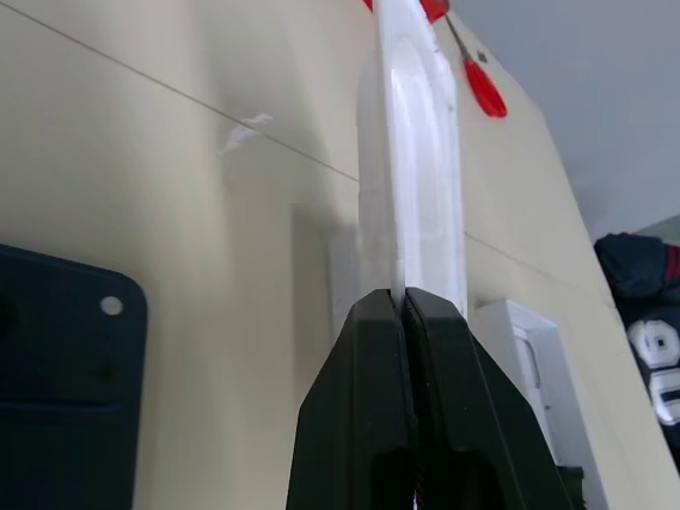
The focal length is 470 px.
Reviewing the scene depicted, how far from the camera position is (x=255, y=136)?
9.46 inches

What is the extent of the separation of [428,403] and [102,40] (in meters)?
0.202

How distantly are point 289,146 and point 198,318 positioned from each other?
0.117 m

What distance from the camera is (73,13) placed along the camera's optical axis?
7.47 inches

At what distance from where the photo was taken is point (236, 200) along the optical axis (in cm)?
21.5

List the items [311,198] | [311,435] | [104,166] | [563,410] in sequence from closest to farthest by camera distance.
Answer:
1. [311,435]
2. [104,166]
3. [311,198]
4. [563,410]

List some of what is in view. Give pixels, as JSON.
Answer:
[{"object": "white insert", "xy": [410, 177]}]

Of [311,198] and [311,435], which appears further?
[311,198]

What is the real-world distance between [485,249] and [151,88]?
304mm

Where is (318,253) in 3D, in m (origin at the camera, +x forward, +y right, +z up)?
(0.243, -0.011, 0.001)

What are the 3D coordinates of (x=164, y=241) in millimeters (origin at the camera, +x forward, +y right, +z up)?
(181, -67, 5)

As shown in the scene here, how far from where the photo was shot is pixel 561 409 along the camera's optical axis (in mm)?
360

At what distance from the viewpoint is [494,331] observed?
336mm

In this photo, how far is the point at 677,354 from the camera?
39.68 inches

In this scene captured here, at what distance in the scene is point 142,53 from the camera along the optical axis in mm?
208

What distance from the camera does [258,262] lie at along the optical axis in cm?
21.2

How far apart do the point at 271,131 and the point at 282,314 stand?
101mm

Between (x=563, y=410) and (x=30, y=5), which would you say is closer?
(x=30, y=5)
